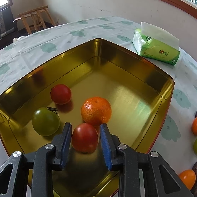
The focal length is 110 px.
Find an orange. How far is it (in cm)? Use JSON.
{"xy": [96, 111], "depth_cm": 12.7}
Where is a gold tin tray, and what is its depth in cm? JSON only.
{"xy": [141, 76], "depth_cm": 19.1}
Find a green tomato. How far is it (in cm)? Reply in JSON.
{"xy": [46, 124], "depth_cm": 12.2}
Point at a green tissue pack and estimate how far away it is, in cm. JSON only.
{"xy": [155, 48], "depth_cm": 21.9}
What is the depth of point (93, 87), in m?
0.190
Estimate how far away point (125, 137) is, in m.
0.139
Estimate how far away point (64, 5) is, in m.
1.214
